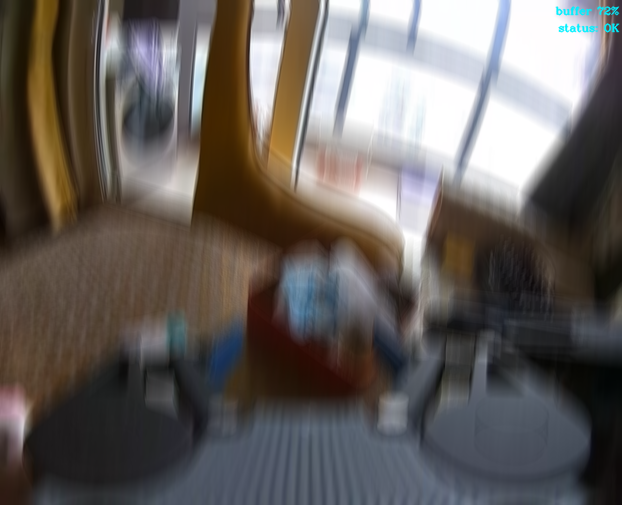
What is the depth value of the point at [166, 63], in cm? 139.7 cm
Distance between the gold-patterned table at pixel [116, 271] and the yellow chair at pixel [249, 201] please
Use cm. 41.0 cm
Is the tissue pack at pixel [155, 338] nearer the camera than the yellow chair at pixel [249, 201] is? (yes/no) yes
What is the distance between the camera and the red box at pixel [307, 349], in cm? 31.5 cm
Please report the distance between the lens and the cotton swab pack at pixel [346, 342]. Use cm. 32.6 cm
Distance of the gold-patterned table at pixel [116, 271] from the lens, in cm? 40.7 cm
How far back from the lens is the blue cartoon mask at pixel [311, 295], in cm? 35.4 cm
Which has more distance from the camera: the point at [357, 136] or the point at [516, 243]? the point at [357, 136]
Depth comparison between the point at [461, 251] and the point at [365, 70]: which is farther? the point at [365, 70]
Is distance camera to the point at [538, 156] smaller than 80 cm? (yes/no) no
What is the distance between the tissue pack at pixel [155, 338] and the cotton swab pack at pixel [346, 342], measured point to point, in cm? 23.0 cm
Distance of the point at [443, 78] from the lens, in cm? 174.2 cm
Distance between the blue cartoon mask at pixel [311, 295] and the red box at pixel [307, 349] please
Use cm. 6.9 cm
